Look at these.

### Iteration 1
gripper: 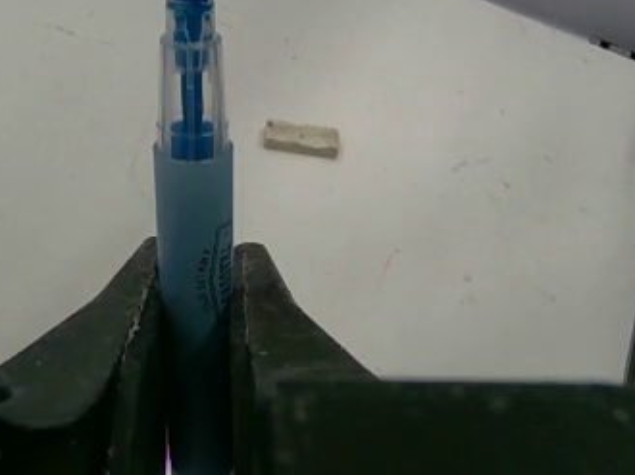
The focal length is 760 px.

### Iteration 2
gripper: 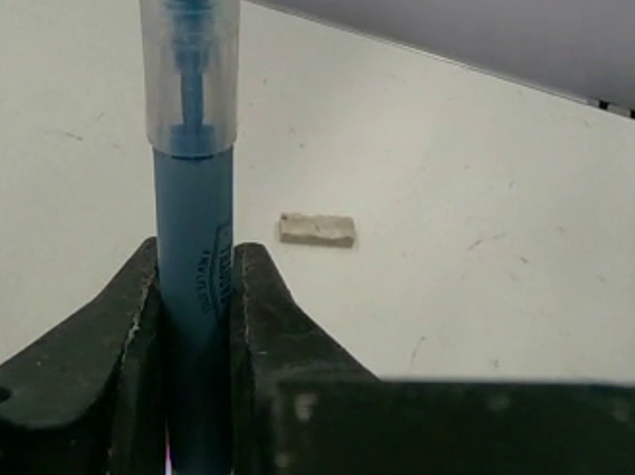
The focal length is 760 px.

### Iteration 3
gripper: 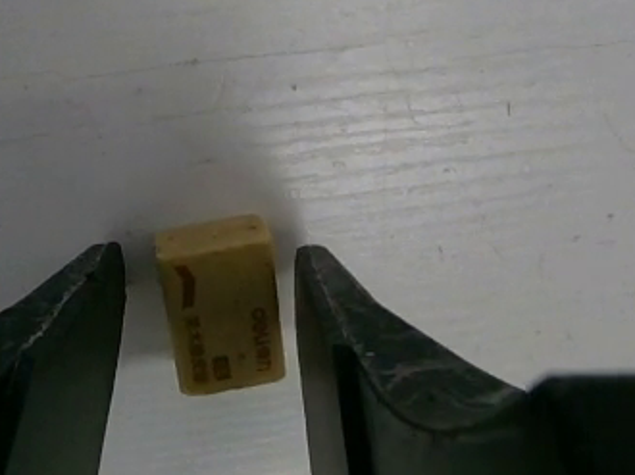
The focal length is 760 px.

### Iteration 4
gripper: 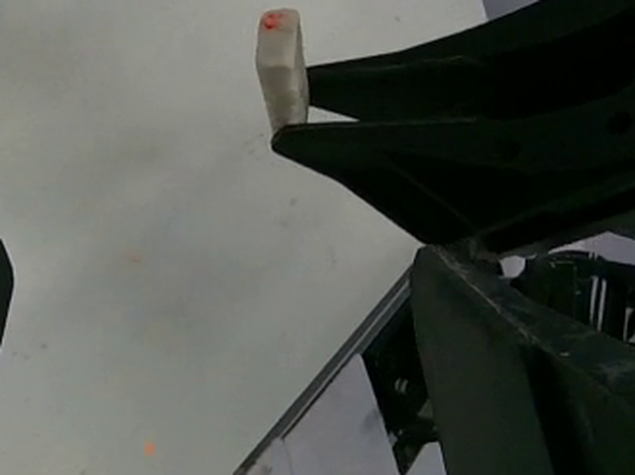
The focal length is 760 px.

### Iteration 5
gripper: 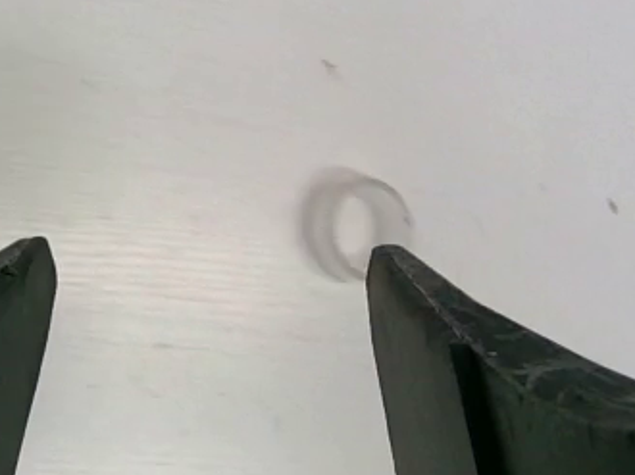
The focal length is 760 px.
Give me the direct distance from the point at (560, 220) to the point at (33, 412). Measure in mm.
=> 309
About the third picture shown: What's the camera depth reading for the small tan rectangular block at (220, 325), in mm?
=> 145
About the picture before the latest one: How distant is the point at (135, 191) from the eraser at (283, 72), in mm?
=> 169
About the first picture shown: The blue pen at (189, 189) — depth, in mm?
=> 101
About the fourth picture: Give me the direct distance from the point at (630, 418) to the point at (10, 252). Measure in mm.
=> 298
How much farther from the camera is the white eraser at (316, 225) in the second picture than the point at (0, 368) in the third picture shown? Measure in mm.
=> 476
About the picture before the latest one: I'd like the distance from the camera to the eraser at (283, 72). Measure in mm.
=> 233
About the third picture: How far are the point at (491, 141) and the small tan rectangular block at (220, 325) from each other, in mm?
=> 66
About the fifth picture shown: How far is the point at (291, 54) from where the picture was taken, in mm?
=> 378
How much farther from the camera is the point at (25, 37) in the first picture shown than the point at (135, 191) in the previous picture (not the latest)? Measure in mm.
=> 190
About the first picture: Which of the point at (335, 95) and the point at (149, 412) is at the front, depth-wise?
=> point at (149, 412)
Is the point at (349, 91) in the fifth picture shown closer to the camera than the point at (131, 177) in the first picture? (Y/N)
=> Y
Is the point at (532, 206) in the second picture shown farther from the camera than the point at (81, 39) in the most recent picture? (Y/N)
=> Y
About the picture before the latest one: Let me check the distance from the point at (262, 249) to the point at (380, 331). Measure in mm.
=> 132
